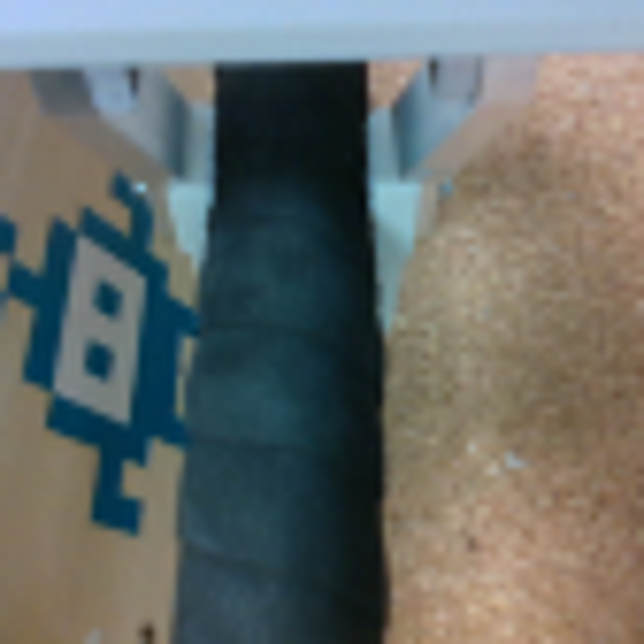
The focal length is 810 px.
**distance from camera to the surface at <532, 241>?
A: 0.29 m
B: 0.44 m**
A: 0.29 m

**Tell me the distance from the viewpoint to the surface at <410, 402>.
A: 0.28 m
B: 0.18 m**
A: 0.28 m

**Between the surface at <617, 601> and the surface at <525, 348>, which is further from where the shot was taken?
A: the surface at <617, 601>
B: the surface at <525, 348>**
B: the surface at <525, 348>

